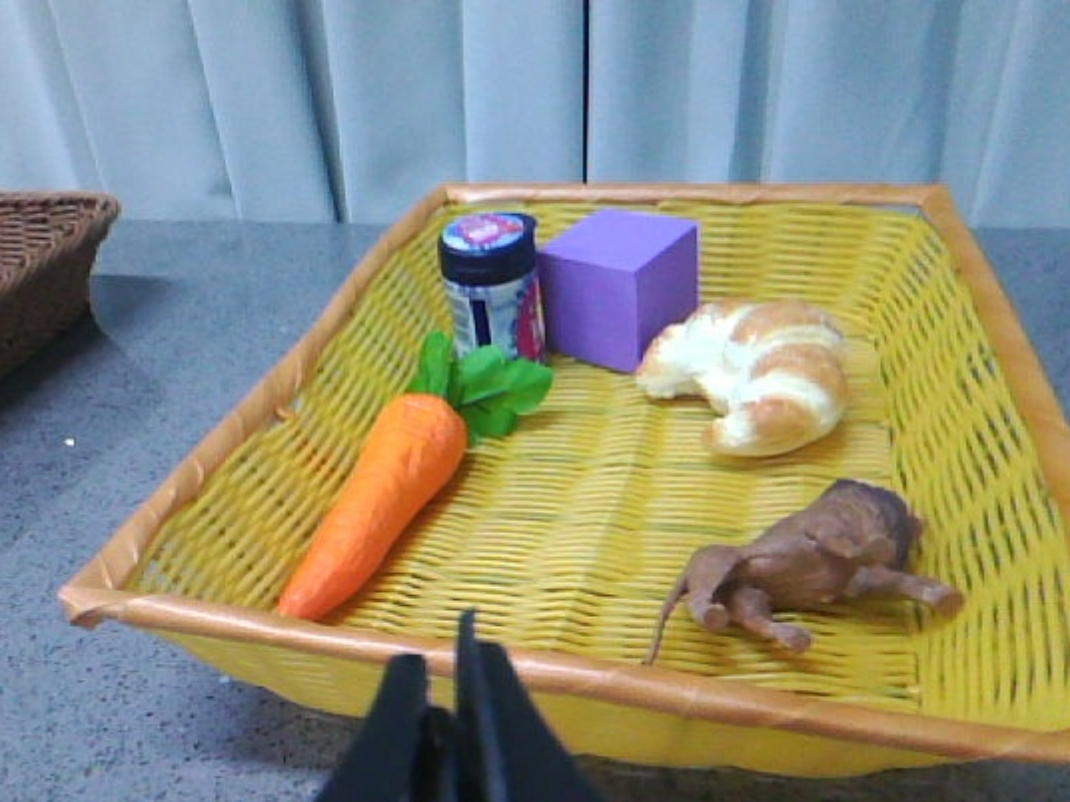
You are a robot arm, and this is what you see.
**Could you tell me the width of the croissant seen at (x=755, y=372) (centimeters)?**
9.6

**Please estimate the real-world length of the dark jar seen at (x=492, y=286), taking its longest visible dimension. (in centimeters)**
6.7

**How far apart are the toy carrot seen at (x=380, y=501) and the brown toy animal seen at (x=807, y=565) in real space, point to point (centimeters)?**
15.7

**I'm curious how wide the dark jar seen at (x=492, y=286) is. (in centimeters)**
4.4

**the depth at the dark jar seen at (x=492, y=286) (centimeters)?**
47.1

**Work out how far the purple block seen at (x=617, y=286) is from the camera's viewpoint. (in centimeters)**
48.5

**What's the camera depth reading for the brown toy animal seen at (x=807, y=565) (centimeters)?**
33.7

